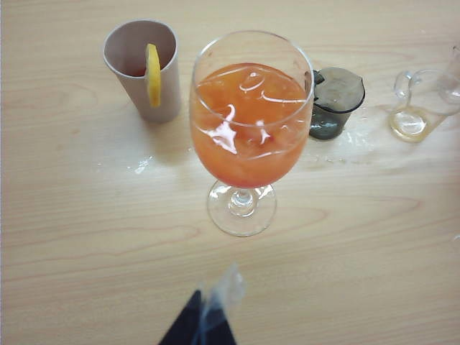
> Estimate how much forward motion is left before the fingertips come level with the lemon slice at (153, 75). Answer in cm. Answer in a sentence.
Projected onto the approach axis, the distance from the fingertips to the lemon slice at (153, 75) comes to 21.7 centimeters.
> In this picture, the lemon slice at (153, 75) is left of the gripper or right? Answer in a sentence.
The lemon slice at (153, 75) lies to the gripper's left.
> My hand camera: how far up or down to the lemon slice at (153, 75) from my aim? Answer in cm. Answer in a sentence.
The up/down offset of the lemon slice at (153, 75) from the tool axis, in the end effector's frame, is 1.8 centimeters up.
